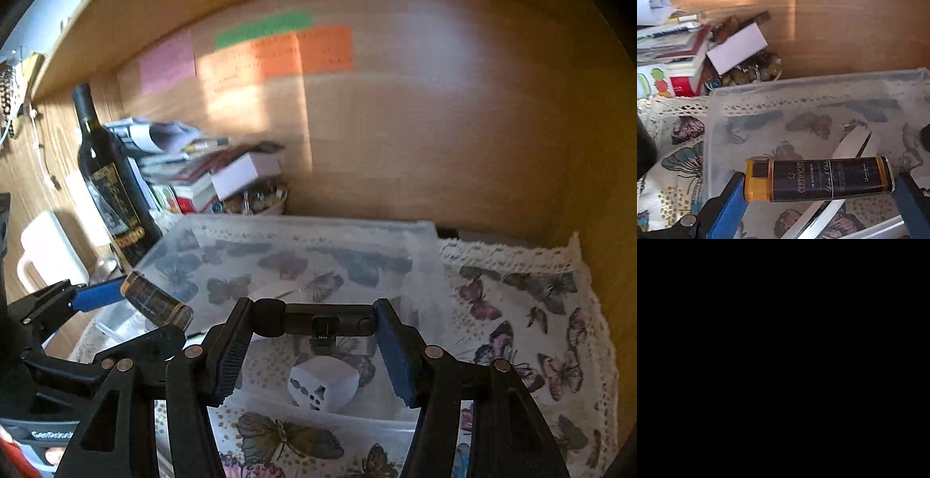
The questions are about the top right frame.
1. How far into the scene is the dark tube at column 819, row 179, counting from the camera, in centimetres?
It's 10.9 centimetres away.
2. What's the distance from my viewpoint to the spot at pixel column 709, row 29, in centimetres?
Looks like 25.0 centimetres.
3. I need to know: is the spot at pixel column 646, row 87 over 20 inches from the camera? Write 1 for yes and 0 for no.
0
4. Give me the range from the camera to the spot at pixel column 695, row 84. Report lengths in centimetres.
It's about 25.0 centimetres away.
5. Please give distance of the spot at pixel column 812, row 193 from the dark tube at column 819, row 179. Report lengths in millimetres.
That's roughly 8 millimetres.
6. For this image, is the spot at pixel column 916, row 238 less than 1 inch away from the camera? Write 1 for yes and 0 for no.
0
